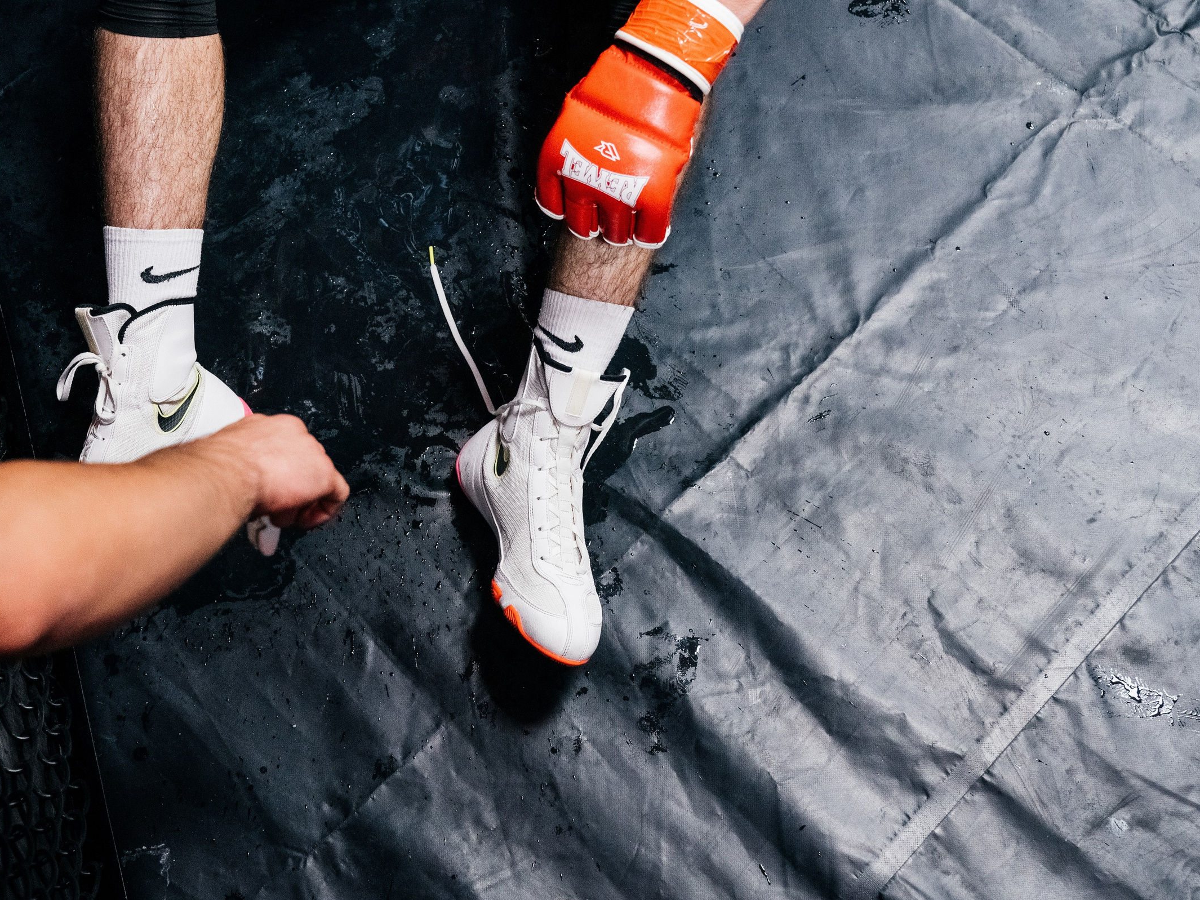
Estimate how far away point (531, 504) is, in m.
1.518
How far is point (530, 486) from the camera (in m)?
1.518
